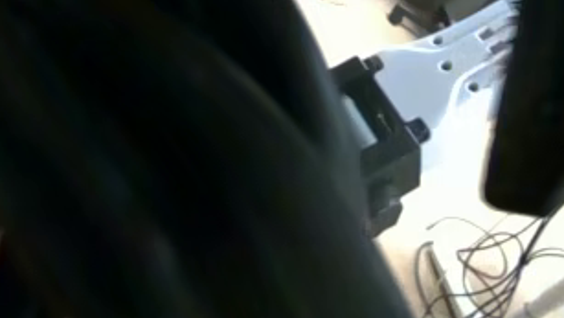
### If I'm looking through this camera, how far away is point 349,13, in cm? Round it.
264

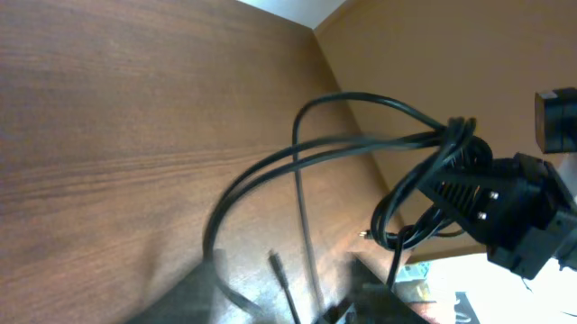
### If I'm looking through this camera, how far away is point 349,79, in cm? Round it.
97

